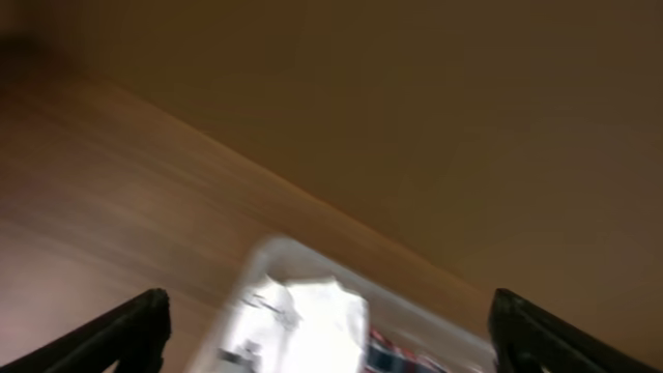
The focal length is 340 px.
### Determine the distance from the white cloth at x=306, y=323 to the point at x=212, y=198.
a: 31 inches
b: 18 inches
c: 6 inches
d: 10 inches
d

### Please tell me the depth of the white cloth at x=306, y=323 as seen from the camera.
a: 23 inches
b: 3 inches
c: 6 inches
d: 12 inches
d

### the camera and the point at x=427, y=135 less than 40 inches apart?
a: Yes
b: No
a

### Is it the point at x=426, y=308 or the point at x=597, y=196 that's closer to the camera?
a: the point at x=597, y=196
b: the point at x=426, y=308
a

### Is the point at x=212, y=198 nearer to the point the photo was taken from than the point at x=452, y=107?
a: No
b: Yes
a

